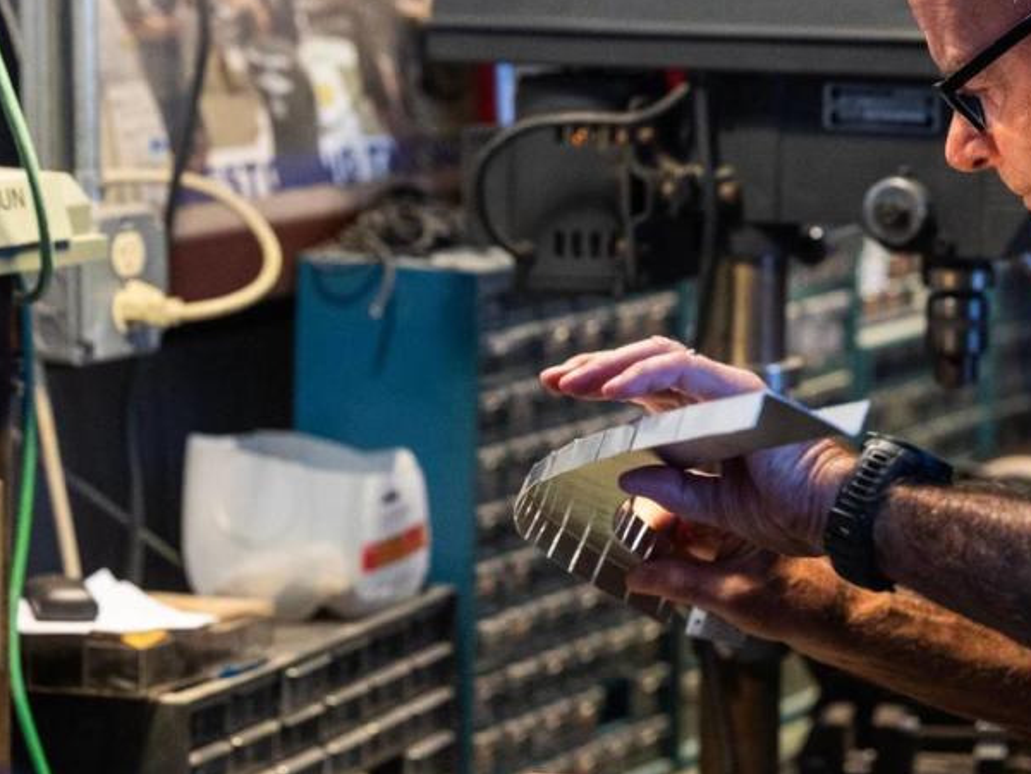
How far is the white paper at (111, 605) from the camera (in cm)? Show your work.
Opposite edges: (17, 618), (215, 618)
Actual span ≈ 21.2 cm
Span in the image = 215 - 17 = 198 px
Focal length ≈ 2480 px
Depth = focal length × actual span / span in the image = 2480 × 21.2 / 198 = 265.5 cm
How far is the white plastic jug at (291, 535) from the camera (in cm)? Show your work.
Opposite edges: (181, 524), (430, 524)
Actual span ≈ 30.5 cm
Span in the image = 430 - 181 = 249 px
Depth = focal length × actual span / span in the image = 2480 × 30.5 / 249 = 303.8 cm
